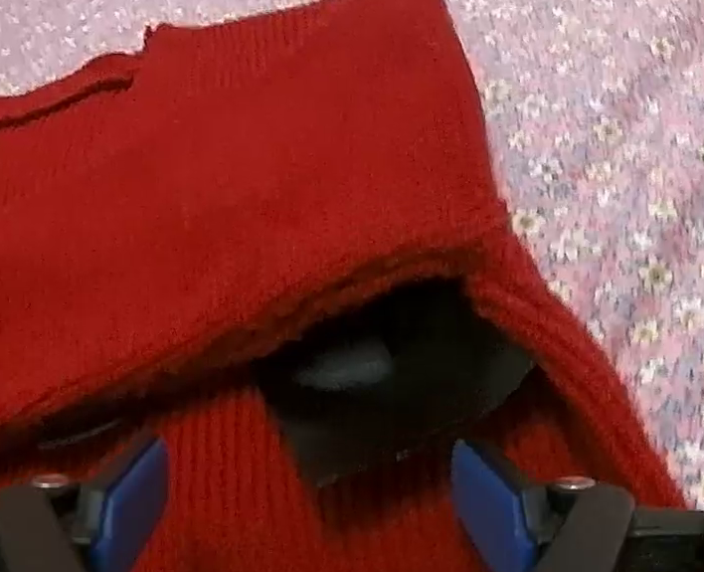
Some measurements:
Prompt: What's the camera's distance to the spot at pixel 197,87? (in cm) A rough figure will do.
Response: 31

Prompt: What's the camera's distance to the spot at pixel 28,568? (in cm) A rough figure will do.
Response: 7

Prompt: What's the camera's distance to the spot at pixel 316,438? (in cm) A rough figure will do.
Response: 18

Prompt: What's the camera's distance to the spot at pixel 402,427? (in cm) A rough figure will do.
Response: 17

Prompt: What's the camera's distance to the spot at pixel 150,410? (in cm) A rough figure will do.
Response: 21

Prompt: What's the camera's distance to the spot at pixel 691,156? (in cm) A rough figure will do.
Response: 23

